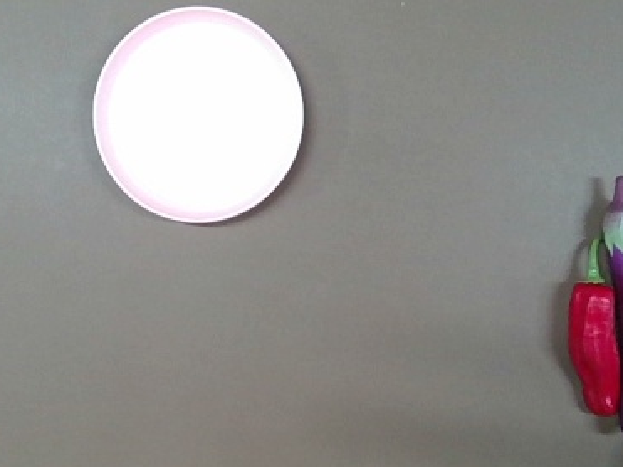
Locate the pink plate with one point. It may not be in the frame, in which case answer null. (x=197, y=115)
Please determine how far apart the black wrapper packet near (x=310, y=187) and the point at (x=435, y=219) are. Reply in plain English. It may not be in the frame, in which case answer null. null
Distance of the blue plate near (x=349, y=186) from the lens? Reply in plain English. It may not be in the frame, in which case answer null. null
